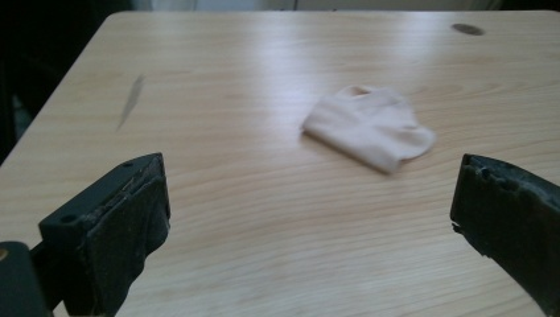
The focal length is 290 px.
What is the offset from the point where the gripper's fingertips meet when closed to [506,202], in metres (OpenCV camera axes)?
(0.046, 0.003, -0.044)

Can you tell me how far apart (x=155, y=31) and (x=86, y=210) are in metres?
0.384

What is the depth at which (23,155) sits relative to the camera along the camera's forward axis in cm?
20.8

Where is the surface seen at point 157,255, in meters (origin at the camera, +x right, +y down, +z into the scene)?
(-0.069, 0.054, 0.160)

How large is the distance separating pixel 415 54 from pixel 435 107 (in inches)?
4.87

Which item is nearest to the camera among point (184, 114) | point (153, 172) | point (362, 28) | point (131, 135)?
point (153, 172)

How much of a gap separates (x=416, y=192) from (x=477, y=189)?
137 millimetres

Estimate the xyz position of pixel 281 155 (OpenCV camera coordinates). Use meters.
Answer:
(0.001, -0.003, 0.224)

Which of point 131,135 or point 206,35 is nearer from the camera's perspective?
point 131,135

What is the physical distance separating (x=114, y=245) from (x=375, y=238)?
0.152m

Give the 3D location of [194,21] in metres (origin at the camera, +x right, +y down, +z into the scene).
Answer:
(-0.122, -0.195, 0.407)

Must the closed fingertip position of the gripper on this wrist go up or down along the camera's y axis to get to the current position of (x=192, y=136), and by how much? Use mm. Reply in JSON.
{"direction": "up", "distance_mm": 25}

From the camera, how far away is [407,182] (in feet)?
0.694

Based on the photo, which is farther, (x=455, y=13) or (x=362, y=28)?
(x=455, y=13)

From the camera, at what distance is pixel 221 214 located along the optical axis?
182mm

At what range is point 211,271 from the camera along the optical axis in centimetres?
15.6

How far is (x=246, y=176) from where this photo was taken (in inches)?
8.13

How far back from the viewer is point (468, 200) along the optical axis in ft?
0.266

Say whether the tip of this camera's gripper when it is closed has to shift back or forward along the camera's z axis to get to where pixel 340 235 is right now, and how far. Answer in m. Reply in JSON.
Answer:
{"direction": "forward", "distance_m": 0.063}

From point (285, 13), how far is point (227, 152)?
32.4 centimetres

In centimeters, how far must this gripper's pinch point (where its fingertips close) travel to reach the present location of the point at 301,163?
10.6

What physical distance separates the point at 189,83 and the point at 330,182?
179mm

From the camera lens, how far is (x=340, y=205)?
19.3 cm

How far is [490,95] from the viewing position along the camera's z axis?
0.310m

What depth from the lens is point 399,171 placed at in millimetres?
220

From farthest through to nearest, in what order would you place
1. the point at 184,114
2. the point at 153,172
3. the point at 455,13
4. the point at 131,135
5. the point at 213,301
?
1. the point at 455,13
2. the point at 184,114
3. the point at 131,135
4. the point at 213,301
5. the point at 153,172

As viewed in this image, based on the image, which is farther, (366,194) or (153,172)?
(366,194)
